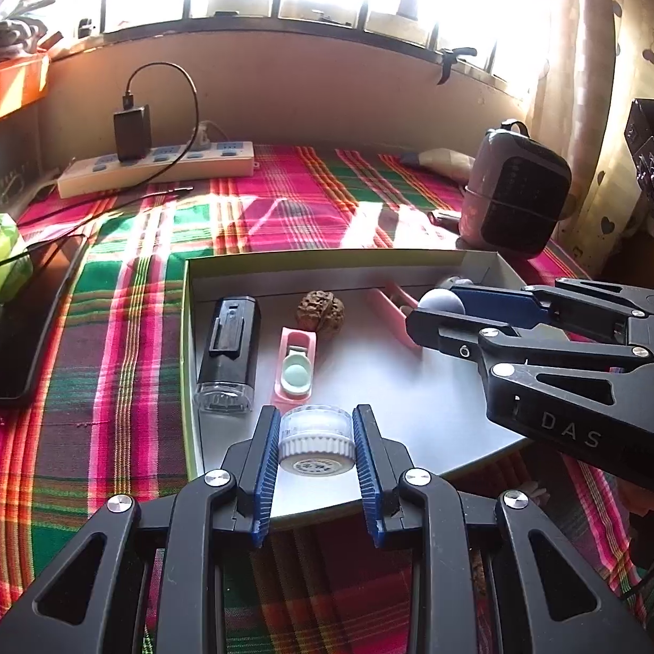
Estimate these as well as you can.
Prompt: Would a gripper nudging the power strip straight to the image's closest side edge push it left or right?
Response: Left.

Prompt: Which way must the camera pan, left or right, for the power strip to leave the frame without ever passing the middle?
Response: Right.

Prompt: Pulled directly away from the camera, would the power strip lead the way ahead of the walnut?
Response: Yes.

